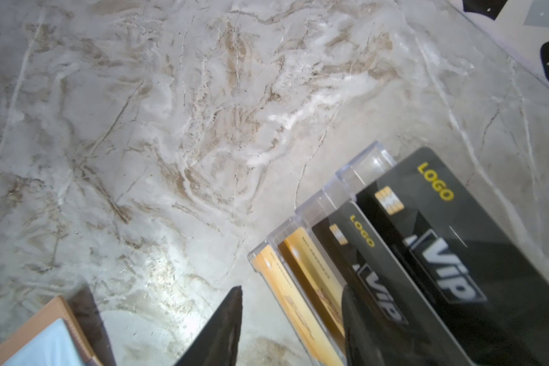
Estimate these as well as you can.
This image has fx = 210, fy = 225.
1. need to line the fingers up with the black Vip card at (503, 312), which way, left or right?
Looks like right.
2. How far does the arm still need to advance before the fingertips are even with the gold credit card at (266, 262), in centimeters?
4.4 centimeters along the approach axis.
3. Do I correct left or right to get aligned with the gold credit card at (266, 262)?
It's left for the gold credit card at (266, 262).
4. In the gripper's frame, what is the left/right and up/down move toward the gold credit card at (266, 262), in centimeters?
Shift 1.7 centimeters left and 2.7 centimeters down.
